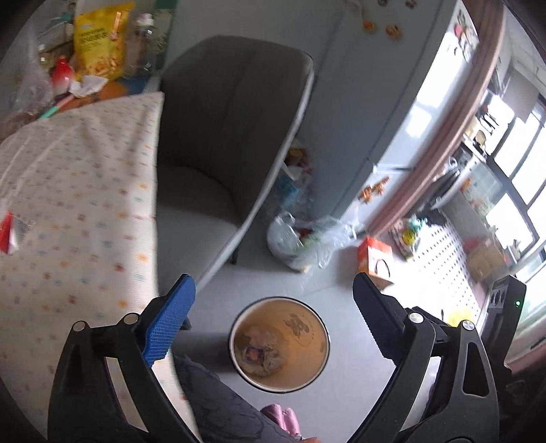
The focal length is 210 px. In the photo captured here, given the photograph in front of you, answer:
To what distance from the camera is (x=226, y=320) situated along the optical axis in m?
0.786

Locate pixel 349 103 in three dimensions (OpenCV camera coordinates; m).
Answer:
(0.329, -0.494, 0.761)

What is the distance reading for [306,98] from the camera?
415 millimetres

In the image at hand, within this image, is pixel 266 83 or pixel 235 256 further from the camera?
pixel 235 256

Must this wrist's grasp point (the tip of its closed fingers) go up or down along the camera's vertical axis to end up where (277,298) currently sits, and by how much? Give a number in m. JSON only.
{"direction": "down", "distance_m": 0.160}

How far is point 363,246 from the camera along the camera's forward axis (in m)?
1.159

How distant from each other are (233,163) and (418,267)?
148.9 cm

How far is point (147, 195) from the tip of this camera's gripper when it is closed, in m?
0.162

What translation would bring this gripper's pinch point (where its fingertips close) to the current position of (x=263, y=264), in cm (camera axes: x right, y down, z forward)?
(-4.3, 18.8, 87.2)

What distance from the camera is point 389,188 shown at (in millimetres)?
954

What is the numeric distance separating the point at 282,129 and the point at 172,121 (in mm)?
380

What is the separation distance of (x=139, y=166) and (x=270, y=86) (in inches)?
15.35

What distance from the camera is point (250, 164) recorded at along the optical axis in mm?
531

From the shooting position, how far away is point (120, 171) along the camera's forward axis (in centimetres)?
20.0

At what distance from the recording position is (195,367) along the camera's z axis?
263 mm

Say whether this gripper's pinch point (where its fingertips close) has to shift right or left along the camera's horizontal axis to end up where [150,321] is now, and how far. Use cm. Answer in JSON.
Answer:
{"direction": "left", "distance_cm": 4.8}

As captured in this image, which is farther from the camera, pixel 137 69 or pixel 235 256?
pixel 235 256

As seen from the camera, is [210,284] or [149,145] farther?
[210,284]

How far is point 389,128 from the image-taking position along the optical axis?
636mm

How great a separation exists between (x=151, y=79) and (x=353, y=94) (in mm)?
764

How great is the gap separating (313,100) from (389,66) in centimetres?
46.9

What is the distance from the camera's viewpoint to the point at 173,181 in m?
0.604

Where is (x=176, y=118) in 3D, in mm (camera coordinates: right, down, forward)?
(-301, -314, 557)

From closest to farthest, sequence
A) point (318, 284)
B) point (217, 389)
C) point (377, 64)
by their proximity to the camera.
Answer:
1. point (217, 389)
2. point (377, 64)
3. point (318, 284)

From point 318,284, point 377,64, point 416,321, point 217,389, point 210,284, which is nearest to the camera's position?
point 416,321

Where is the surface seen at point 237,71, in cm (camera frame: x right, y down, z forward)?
(-10.0, -42.0, 48.5)

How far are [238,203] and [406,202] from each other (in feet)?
3.192
